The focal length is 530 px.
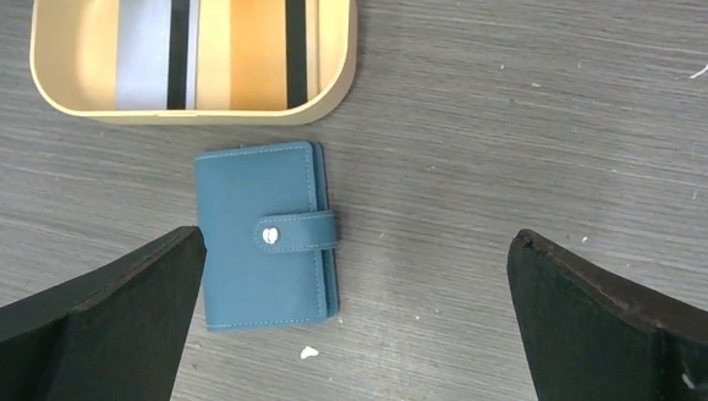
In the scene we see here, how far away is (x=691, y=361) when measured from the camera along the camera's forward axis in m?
0.07

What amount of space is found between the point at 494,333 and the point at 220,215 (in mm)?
171

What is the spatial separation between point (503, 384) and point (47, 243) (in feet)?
0.98

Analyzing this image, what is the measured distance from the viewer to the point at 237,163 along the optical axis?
0.31 meters

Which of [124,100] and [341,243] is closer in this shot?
[341,243]

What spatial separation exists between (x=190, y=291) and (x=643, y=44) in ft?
0.91

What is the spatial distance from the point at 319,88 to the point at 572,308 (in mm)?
237

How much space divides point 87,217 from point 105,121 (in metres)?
0.06

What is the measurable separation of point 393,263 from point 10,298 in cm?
25.5

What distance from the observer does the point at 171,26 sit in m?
0.33

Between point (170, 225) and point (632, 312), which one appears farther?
point (170, 225)

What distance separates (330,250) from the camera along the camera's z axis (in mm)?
309

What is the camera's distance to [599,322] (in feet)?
0.30

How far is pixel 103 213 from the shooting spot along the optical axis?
342 millimetres

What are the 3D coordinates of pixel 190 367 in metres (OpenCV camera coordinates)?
(-0.100, 0.102, 0.330)

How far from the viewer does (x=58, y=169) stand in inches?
13.73

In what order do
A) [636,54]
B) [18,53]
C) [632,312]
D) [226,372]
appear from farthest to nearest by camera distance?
[18,53], [226,372], [636,54], [632,312]

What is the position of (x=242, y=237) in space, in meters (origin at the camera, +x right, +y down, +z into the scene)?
(-0.064, 0.021, 0.308)

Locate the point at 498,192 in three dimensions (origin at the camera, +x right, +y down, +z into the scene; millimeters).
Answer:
(82, -5, 301)

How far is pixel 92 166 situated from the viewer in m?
0.34

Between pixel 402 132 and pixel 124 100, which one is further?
pixel 124 100

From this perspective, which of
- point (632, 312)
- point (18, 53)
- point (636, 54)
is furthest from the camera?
point (18, 53)

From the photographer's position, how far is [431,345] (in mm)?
305
